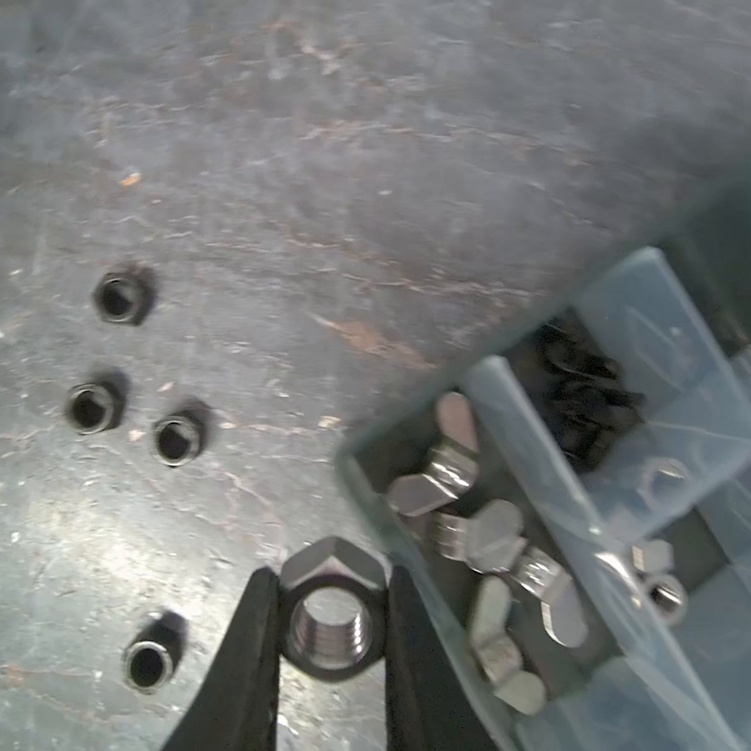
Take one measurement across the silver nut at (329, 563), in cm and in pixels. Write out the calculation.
Real size ≈ 2.1 cm
Opposite edges: (284, 563), (381, 564)
Apparent size = √((381 - 284)² + (564 - 563)²) = 97 px
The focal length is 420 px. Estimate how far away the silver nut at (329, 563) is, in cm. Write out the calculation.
Depth = focal length × real size / apparent size = 420 × 2.1 / 97 = 9.1 cm
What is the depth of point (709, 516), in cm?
19.1
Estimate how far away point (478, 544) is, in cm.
17.7
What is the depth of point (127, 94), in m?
0.202
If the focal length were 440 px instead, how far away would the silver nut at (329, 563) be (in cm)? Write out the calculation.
Depth = focal length × real size / apparent size = 440 × 2.1 / 97 = 9.5 cm
